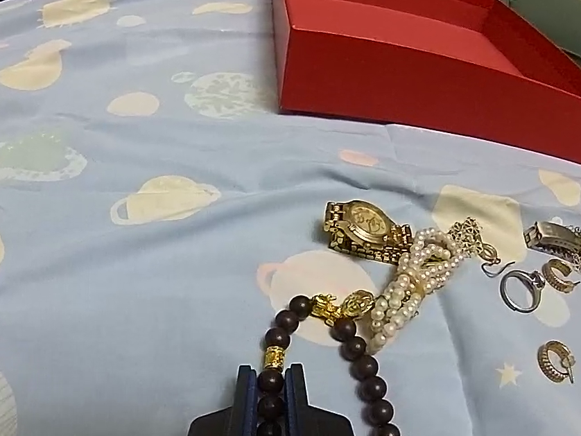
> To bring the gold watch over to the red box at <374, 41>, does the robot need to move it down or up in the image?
Up
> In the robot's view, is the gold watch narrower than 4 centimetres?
Yes
